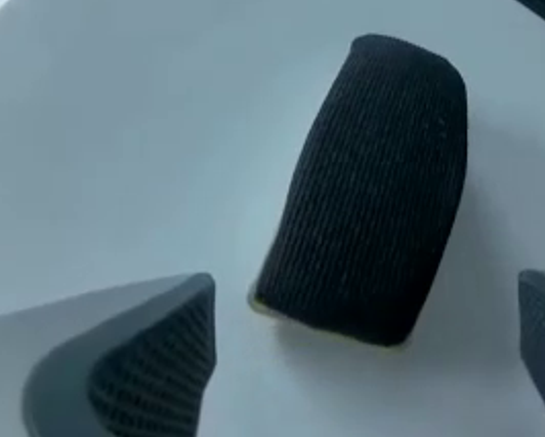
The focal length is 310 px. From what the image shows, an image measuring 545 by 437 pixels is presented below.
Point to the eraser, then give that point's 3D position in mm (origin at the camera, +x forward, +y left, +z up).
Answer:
(363, 191), at (93, -28, 8)

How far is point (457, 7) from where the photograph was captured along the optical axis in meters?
0.138

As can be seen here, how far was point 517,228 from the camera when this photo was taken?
0.117 m

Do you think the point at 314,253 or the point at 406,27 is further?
the point at 406,27

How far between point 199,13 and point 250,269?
0.419ft

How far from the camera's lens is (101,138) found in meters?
0.134

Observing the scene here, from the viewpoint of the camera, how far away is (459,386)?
111 mm

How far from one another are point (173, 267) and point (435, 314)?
0.336 ft

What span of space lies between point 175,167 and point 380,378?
0.114m

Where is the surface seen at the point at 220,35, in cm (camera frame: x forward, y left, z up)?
(13.9, 3.0, 8.7)

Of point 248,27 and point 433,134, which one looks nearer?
point 433,134

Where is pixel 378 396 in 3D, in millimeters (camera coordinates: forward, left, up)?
(113, -35, -70)

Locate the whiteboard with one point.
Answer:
(31,115)

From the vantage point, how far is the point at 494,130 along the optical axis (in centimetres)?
12.5

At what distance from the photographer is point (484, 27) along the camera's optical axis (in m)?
0.135

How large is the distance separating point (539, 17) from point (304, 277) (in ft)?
0.795

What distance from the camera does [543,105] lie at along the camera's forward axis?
0.410 ft

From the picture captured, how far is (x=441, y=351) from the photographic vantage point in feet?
0.373
